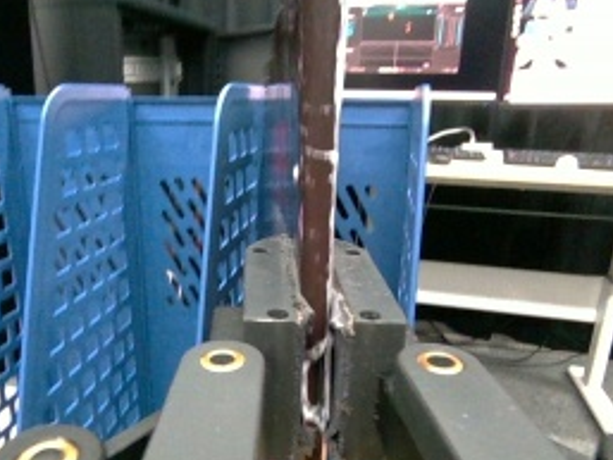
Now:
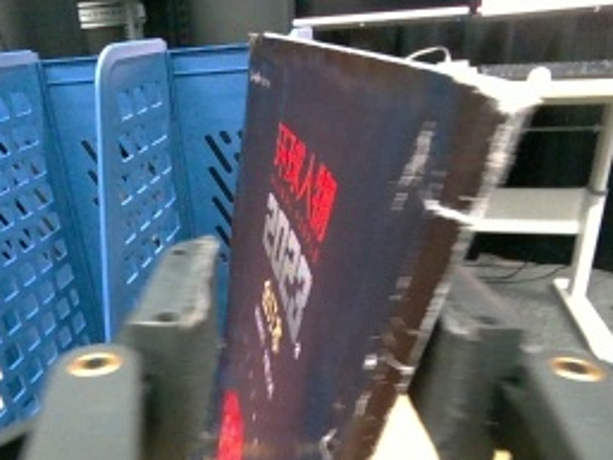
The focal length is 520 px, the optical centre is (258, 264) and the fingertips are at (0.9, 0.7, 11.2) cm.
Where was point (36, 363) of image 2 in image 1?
[88, 409]
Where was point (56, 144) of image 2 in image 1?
[134, 181]
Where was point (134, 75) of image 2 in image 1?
[243, 117]
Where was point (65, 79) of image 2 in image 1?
[153, 118]
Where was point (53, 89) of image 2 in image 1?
[139, 126]
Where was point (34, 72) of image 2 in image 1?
[125, 108]
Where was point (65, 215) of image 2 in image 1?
[133, 255]
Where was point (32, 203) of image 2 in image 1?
[106, 239]
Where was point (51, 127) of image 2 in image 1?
[133, 164]
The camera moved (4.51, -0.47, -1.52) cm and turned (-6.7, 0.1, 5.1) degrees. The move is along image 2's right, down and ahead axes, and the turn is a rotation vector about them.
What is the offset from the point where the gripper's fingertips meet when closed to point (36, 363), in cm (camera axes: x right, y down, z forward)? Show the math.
Same point in image 1: (88, 409)
Lens distortion: small
With the camera's turn undone = (88, 409) rotated by (6.7, -0.1, -5.1) degrees = (102, 359)
Parallax in x = 102 - 36 = 66 px
Pixels from centre = 102 - 258 = -156 px
Depth = (focal length * move right - pixels from centre * move ahead) / parallax = (520 * 4.51 - (-156) * (-1.52)) / 66 = (2345.2 - 237.12) / 66 = 2108.08 / 66 = 31.9 cm
Right of the camera = (x - centre x) * depth / focal length = (36 - 258) * 31.9 / 520 = -13.6 cm
Down from the camera = (y - centre y) * depth / focal length = (363 - 264) * 31.9 / 520 = 6.1 cm
Offset = (right, down, depth) - fingertips = (-13.6, 6.1, 31.9) - (0.9, 0.7, 11.2) = (-14.5, 5.4, 20.7) cm
Is that point where the fingertips would close? no
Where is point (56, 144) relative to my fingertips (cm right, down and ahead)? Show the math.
Same point in image 1: (134, 181)
Lens distortion: small
With the camera's turn undone = (134, 181) rotated by (6.7, -0.1, -5.1) degrees = (120, 129)
Parallax in x = 120 - 56 = 64 px
Pixels from centre = 120 - 258 = -138 px
Depth = (focal length * move right - pixels from centre * move ahead) / parallax = (520 * 4.51 - (-138) * (-1.52)) / 64 = (2345.2 - 209.76) / 64 = 2135.44 / 64 = 33.4 cm
Right of the camera ~ -13.1 cm
Down from the camera ~ -7.8 cm
Offset = (right, down, depth) - fingertips = (-13.1, -7.8, 33.4) - (0.9, 0.7, 11.2) = (-14.0, -8.5, 22.2) cm
Is that point where the fingertips would close? no
